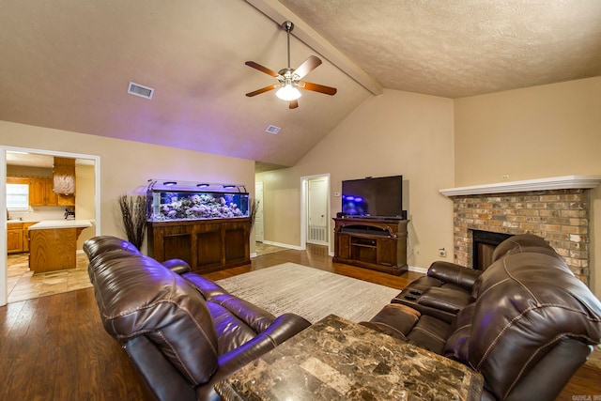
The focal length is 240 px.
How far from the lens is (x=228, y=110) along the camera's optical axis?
3.91m

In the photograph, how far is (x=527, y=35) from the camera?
1942 millimetres

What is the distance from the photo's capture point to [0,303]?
2992mm

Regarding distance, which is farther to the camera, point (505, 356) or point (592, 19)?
point (592, 19)

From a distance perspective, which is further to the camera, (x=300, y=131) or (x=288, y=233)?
(x=288, y=233)

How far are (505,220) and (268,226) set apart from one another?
575 cm

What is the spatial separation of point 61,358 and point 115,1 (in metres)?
3.21

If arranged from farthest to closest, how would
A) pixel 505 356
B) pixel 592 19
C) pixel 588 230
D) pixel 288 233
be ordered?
pixel 288 233, pixel 588 230, pixel 592 19, pixel 505 356

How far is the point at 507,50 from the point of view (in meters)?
2.21

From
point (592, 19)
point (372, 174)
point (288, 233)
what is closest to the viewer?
point (592, 19)

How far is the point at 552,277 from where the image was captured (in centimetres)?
78

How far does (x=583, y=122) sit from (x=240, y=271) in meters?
5.07

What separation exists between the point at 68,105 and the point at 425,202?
560 cm

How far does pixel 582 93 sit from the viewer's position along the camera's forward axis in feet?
8.37

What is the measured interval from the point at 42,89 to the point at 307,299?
13.6ft

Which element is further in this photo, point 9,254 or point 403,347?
point 9,254

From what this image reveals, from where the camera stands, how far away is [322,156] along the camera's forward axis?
591cm

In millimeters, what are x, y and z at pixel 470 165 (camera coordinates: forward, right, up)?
(3717, 2673, 545)

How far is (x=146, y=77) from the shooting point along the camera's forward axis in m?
3.00

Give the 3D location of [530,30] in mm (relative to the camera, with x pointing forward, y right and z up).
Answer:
(1884, 1825, 1351)

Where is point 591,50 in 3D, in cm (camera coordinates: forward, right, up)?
(202, 248, 128)

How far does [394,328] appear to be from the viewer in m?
1.48

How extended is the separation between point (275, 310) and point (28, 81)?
12.7 ft
